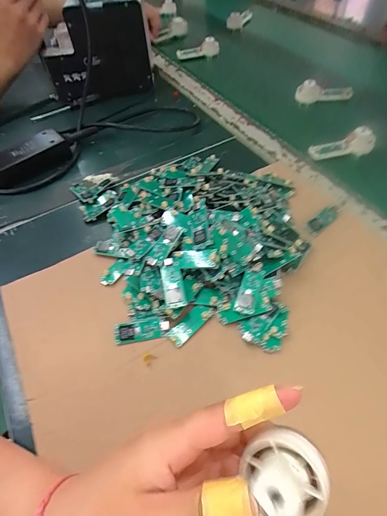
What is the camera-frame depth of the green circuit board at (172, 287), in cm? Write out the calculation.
Opposite edges: (168, 265), (177, 308)
Physical size across the line of sight ≈ 4.3 cm
Size in the image = √((177 - 168)² + (308 - 265)²) = 44 px
Focal length ≈ 320 px
Depth = focal length × physical size / size in the image = 320 × 4.3 / 44 = 31.3 cm
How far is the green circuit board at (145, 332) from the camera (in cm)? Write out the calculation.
Opposite edges: (114, 335), (169, 324)
Physical size across the line of sight ≈ 5.4 cm
Size in the image = √((169 - 114)² + (335 - 324)²) = 56 px
Depth = focal length × physical size / size in the image = 320 × 5.4 / 56 = 30.9 cm
